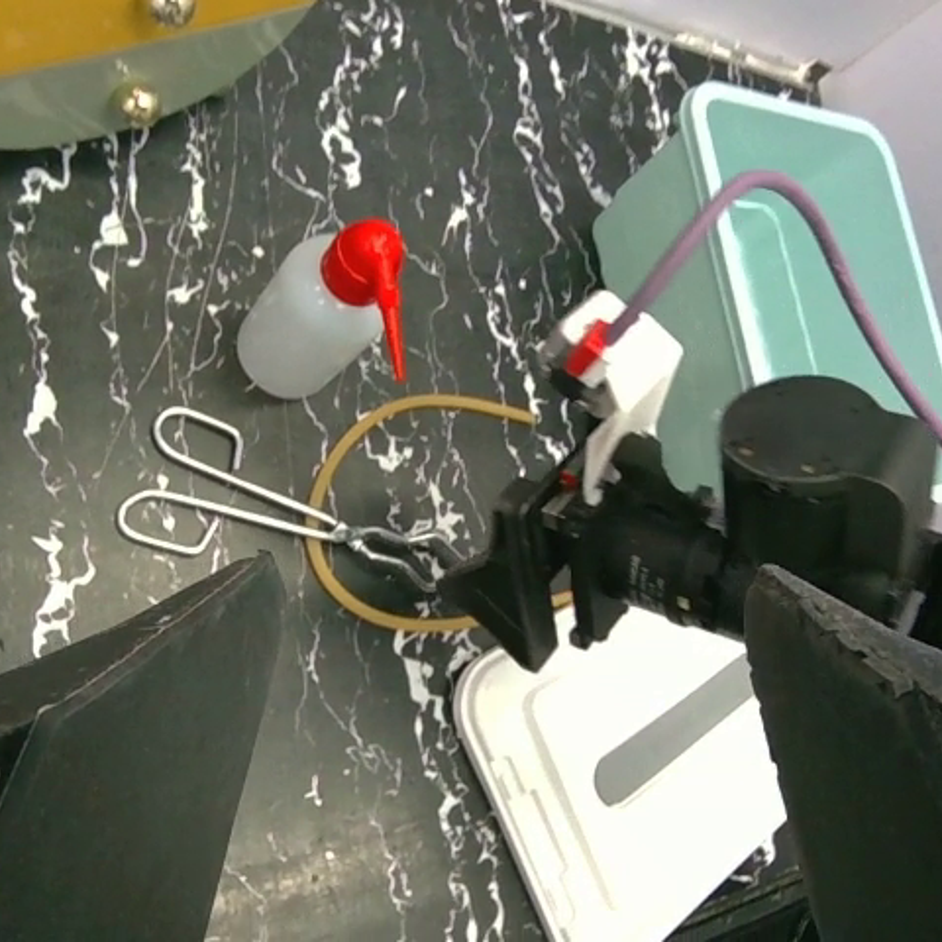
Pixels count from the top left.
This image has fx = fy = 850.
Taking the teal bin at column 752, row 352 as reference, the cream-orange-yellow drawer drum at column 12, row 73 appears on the left side in the photo.
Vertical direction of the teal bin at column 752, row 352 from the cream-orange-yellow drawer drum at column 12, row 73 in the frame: down
